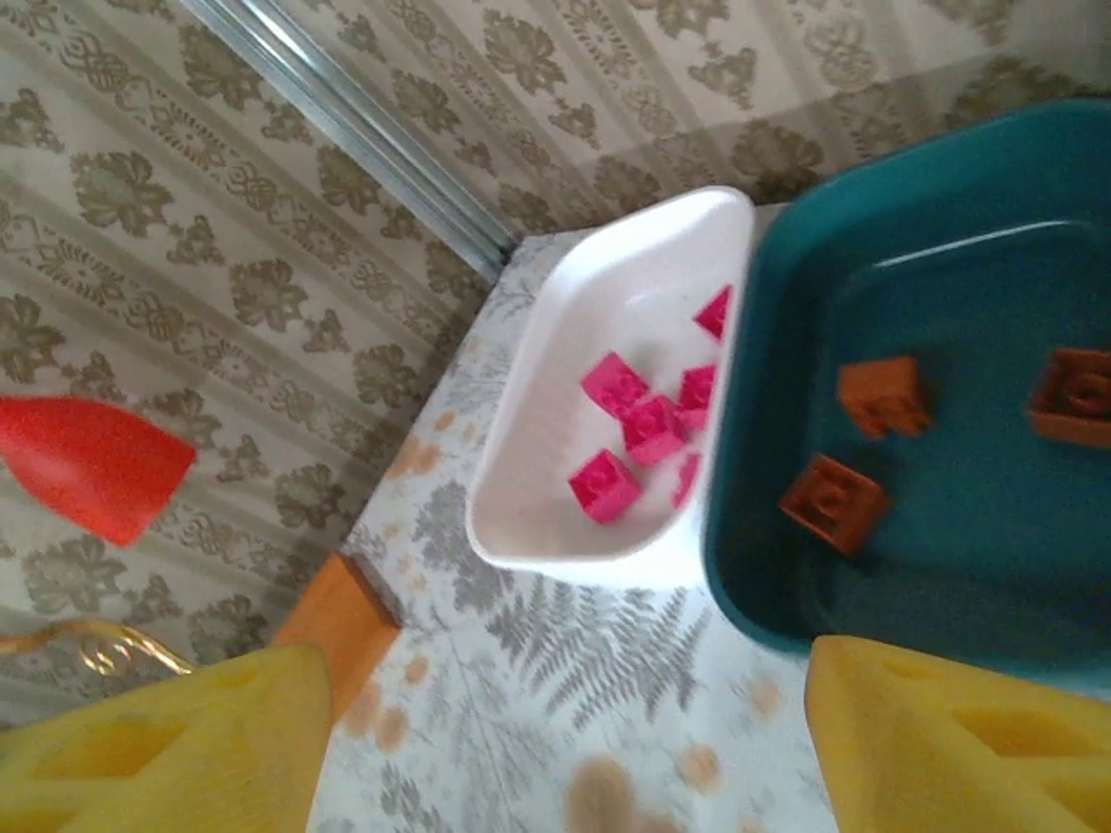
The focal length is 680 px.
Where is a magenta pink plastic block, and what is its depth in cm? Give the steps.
Location: (603, 486)
Edges: (585, 466), (623, 510)
Apparent size = sqrt((623 - 585)^2 + (510 - 466)^2) = 58 px
True size ≈ 3.6 cm
Distance = focal length * true size / apparent size = 680 * 3.6 / 58 = 42.2 cm
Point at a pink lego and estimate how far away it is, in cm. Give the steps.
Location: (615, 386)
Edges: (596, 403), (631, 369)
Apparent size = sqrt((631 - 596)^2 + (403 - 369)^2) = 49 px
True size ≈ 3.1 cm
Distance = focal length * true size / apparent size = 680 * 3.1 / 49 = 43.0 cm
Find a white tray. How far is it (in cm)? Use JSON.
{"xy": [627, 290], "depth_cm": 49.4}
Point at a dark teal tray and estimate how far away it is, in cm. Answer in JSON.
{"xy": [955, 252], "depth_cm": 34.6}
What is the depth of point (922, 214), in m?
0.342
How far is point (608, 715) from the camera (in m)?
0.346
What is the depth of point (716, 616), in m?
0.336
